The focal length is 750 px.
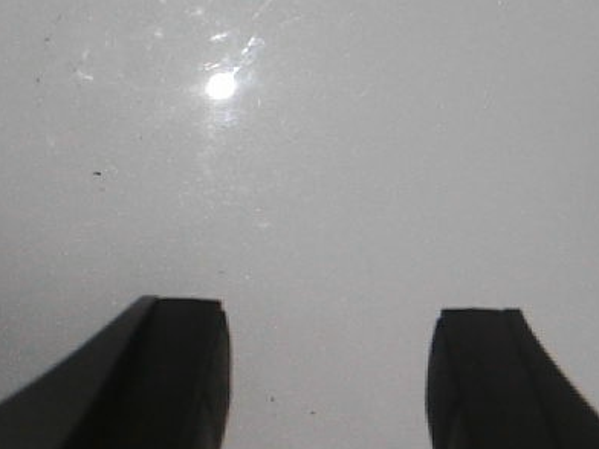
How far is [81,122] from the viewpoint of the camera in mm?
321

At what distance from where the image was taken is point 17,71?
0.329 m

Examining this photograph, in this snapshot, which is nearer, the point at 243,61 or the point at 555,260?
the point at 555,260

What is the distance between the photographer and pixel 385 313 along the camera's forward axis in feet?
0.962

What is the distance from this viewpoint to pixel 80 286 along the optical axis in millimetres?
297

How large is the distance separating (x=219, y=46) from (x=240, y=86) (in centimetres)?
2.3

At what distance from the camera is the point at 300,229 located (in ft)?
1.000

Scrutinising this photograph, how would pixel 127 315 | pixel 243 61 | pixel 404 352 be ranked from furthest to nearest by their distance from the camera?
pixel 243 61 → pixel 404 352 → pixel 127 315

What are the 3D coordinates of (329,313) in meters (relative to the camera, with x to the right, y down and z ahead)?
(0.012, 0.035, 0.293)

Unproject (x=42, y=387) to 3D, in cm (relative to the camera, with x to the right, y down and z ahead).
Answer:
(-3.0, 1.9, 9.0)

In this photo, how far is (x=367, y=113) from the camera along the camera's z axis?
1.059 feet

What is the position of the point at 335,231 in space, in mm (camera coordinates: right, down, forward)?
(15, 3, 305)

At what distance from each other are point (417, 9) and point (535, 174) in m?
0.095

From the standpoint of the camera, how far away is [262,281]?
0.297 meters

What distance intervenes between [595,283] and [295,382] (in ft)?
0.413

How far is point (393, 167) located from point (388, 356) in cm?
7.9

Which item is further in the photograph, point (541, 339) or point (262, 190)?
point (262, 190)

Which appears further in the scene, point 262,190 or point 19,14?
point 19,14

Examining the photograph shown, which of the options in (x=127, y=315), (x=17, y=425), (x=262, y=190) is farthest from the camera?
(x=262, y=190)

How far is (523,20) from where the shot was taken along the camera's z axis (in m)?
0.340

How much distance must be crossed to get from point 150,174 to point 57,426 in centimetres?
23.7

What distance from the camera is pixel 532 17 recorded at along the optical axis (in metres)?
0.341

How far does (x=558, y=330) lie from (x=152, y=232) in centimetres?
16.5
